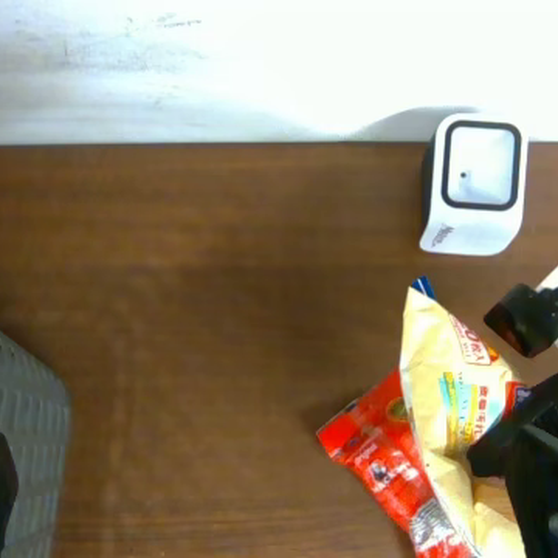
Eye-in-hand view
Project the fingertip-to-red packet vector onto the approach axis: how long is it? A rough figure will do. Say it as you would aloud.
twenty-seven centimetres
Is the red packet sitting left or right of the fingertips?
right
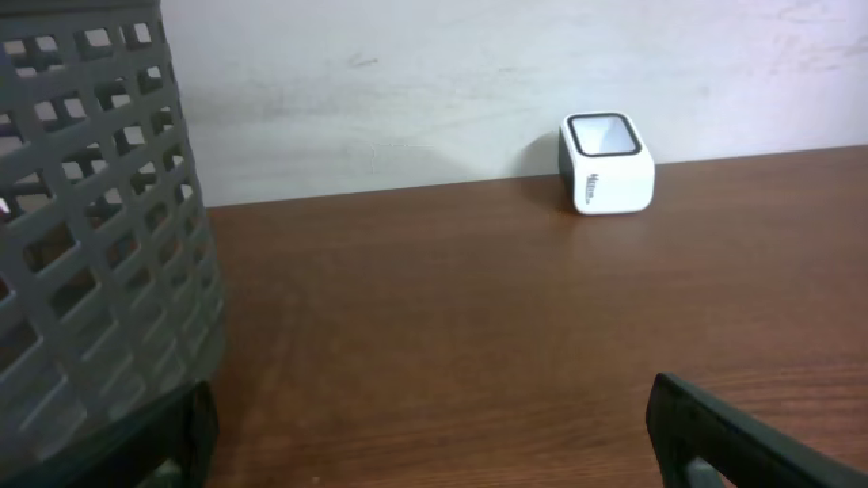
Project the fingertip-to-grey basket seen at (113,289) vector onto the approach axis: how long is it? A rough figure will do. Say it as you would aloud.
eleven centimetres
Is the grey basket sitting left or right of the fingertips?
left
